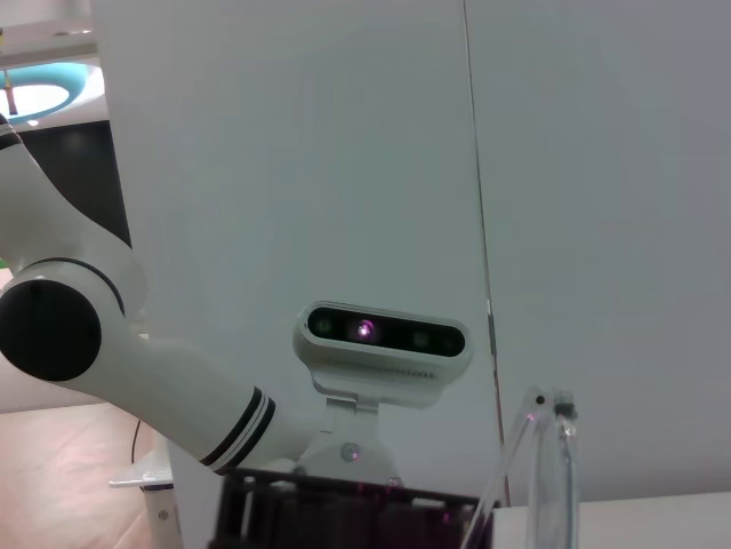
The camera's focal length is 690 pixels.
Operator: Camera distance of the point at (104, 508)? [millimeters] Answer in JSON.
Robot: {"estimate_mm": 2233}
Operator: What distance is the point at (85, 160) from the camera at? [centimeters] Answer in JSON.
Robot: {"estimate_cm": 374.2}
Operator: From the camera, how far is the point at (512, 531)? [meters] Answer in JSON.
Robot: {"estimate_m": 0.713}
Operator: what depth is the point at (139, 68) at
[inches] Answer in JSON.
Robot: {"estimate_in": 29.9}
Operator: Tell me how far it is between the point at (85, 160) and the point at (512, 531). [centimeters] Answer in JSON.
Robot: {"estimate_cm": 357.7}
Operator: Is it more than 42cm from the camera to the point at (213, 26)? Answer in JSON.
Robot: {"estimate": true}
